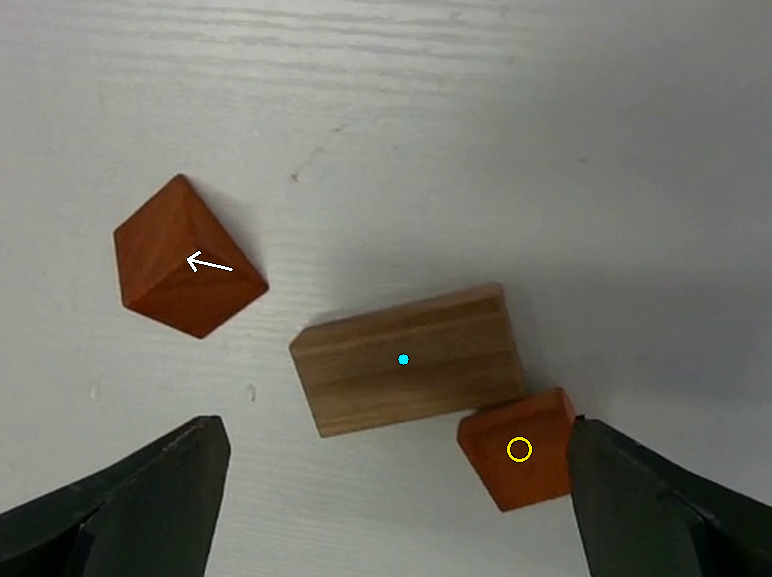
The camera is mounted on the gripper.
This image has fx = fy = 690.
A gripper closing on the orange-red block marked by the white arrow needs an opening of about 3.5 cm.
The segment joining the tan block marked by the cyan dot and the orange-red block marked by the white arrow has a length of 6.2 cm.
